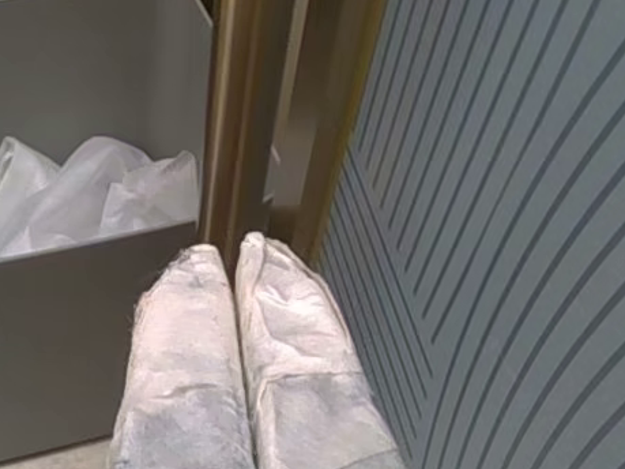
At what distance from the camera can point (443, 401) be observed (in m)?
0.34

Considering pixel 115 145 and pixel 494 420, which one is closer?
pixel 494 420

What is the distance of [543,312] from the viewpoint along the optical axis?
0.27 metres

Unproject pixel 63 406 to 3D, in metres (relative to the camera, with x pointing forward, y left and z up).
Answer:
(0.683, 0.201, -0.138)

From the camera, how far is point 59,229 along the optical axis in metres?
0.74

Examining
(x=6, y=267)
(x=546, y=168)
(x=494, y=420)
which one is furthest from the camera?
(x=6, y=267)

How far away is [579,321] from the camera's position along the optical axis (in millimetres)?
253

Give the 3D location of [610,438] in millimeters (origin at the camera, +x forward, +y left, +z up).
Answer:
(243, -77, -54)

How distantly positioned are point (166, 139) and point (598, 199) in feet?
2.00

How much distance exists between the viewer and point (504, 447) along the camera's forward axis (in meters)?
0.30

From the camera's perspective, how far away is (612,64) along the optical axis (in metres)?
0.23

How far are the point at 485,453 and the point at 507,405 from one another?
27 millimetres

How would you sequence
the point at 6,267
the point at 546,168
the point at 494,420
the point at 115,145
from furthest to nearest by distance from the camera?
the point at 115,145
the point at 6,267
the point at 494,420
the point at 546,168

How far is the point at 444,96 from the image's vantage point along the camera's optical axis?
1.047 ft

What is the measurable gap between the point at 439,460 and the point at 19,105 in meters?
0.53

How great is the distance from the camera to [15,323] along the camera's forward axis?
569 mm

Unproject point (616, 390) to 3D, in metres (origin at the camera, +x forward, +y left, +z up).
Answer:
(0.239, -0.077, -0.040)

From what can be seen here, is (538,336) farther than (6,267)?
No

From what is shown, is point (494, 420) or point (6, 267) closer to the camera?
point (494, 420)

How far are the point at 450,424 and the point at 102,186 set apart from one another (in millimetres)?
501

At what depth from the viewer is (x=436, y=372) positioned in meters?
0.35

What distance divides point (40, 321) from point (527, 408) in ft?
1.27

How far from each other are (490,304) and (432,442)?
81 mm
